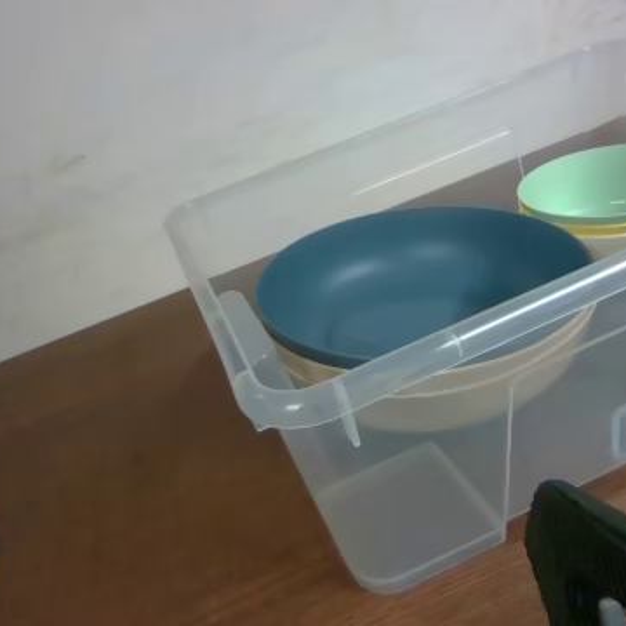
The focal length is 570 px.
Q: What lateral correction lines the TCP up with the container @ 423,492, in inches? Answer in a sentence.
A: Lining my fingers up with the container @ 423,492 takes a sideways move of 3.4 inches right.
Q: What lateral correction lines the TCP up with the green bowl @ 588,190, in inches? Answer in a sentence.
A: Lining my fingers up with the green bowl @ 588,190 takes a sideways move of 9.9 inches right.
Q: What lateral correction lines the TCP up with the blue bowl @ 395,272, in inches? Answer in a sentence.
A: Lining my fingers up with the blue bowl @ 395,272 takes a sideways move of 3.9 inches right.
